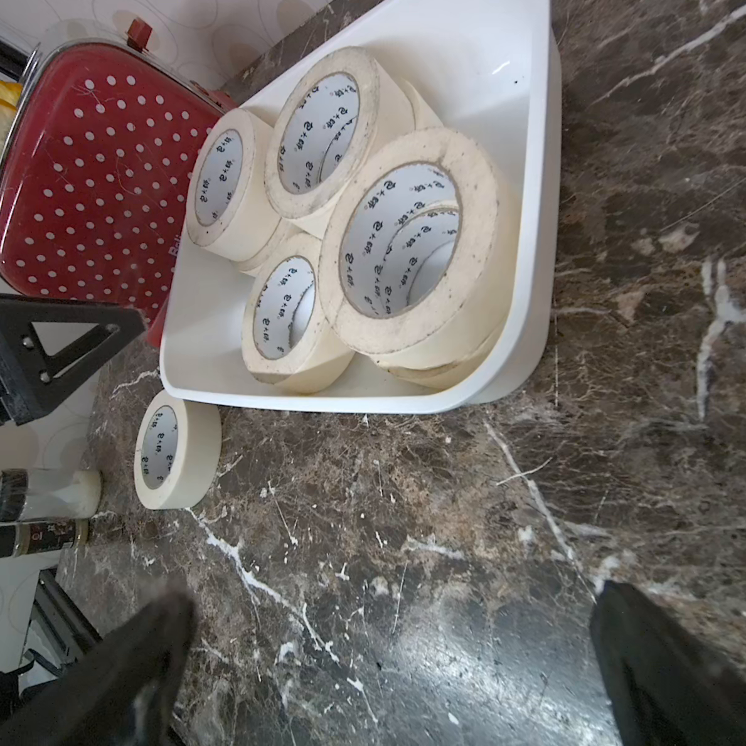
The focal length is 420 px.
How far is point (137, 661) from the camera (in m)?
0.075
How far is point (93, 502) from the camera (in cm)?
59.7
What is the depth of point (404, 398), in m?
0.203
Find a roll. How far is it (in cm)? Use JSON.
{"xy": [313, 145], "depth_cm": 32.6}
